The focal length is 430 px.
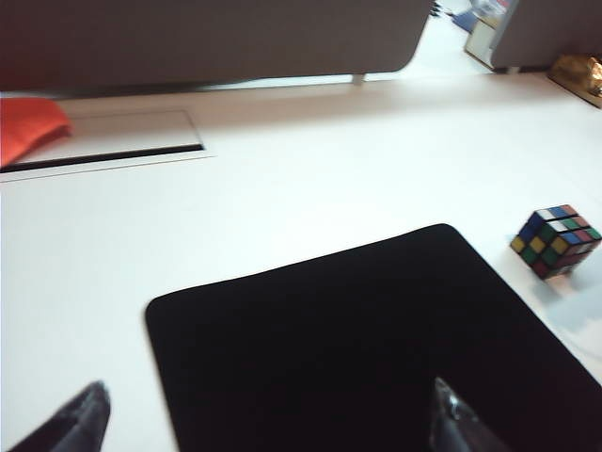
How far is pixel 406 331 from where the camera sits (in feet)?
1.31

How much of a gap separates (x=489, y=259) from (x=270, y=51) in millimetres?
416

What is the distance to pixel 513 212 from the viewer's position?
1.883 feet

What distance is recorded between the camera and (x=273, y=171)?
1.766 ft

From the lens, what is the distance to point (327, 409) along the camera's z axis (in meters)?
0.34

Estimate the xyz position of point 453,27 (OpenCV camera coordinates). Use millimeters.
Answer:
(367, -505, 1089)

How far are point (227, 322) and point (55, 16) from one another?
39.6cm

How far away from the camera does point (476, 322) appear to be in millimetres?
425

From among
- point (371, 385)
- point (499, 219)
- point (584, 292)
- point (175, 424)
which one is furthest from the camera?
point (499, 219)

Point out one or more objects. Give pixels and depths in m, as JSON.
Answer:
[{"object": "cube", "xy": [554, 242], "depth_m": 0.468}]

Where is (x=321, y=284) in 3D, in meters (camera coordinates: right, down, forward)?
(0.012, 0.057, 0.422)

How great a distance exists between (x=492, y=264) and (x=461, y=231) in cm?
5.5

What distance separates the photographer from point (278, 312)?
15.35 inches

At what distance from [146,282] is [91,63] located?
31.6 cm

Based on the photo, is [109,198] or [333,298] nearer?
[333,298]

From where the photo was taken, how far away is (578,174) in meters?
0.68

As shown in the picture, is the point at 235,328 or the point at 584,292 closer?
the point at 235,328

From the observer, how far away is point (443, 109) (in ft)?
2.46
